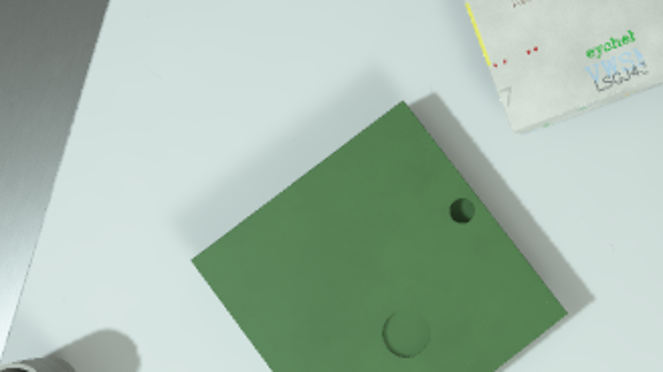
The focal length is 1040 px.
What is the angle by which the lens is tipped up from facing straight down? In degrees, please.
roughly 7 deg
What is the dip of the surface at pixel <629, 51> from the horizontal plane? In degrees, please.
roughly 16 deg
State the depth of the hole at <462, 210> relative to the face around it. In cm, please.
roughly 1 cm
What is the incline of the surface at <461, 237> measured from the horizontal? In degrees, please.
roughly 0 deg
